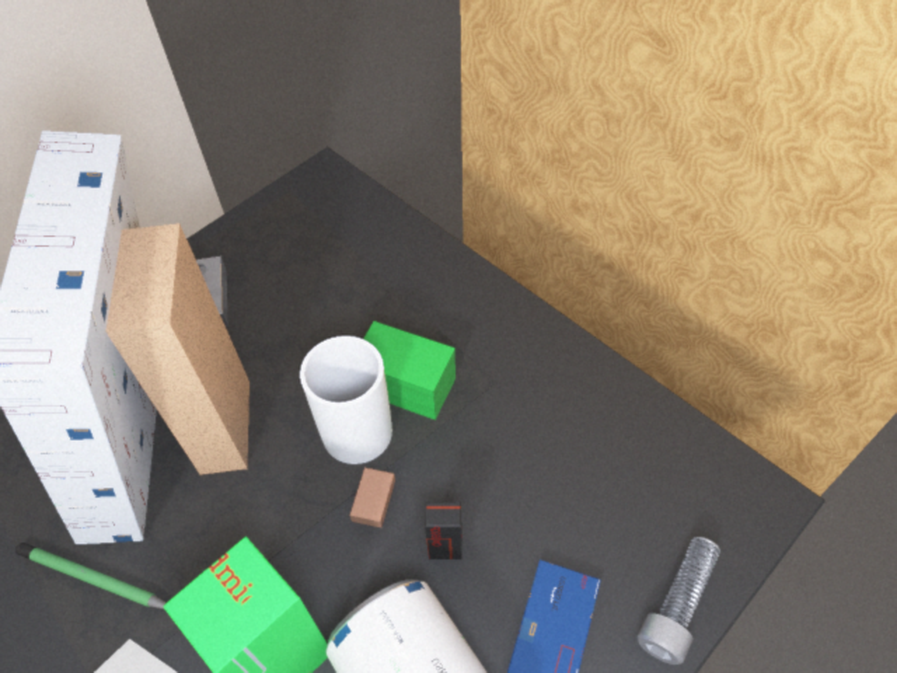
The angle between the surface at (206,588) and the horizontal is 0 deg.
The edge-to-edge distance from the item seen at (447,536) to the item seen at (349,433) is 74 millimetres.
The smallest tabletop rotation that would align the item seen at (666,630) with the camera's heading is 34 deg.
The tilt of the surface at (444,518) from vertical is 88 deg.
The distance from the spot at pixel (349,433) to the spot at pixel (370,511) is 58 millimetres.
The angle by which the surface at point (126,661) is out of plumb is 68 deg.
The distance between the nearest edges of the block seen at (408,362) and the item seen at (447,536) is 94 millimetres.
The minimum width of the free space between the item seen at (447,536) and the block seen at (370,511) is 35 millimetres.
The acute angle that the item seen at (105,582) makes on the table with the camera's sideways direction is 20 deg.
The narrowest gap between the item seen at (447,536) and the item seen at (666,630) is 126 millimetres.
